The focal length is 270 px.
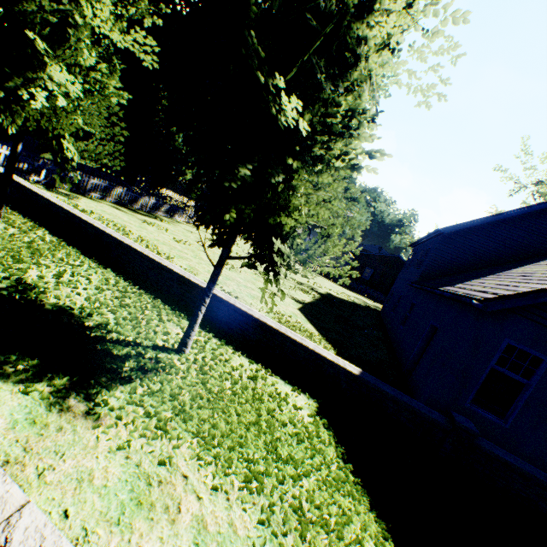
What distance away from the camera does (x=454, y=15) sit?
11.8 feet

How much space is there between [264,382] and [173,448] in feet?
8.35

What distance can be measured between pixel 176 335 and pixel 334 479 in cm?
384

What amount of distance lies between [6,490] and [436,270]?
18.4 m

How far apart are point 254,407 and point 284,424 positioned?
57cm

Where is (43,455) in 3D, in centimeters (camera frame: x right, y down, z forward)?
(-226, 179, 268)

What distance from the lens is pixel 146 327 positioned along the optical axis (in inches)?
221

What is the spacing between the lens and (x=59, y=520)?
2285 millimetres

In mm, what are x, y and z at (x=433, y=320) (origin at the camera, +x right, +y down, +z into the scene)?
(5928, 1755, 10117)

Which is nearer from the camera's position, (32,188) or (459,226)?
(32,188)

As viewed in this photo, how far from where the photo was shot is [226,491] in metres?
3.11

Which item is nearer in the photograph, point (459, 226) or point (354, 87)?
point (354, 87)

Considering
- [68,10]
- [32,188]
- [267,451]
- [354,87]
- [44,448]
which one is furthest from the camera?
[32,188]

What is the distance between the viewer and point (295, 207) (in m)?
4.91

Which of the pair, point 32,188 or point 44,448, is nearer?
point 44,448

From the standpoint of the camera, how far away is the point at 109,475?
2.77m

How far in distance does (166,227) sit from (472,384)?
59.9 feet

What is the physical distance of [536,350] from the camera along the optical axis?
22.2 ft

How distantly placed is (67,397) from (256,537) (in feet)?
8.90

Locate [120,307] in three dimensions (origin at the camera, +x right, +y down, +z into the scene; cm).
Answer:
(-328, 73, 588)

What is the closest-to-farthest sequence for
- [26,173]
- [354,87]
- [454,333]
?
[354,87] < [454,333] < [26,173]

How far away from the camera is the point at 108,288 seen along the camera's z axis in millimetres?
6539

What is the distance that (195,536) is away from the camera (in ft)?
8.51
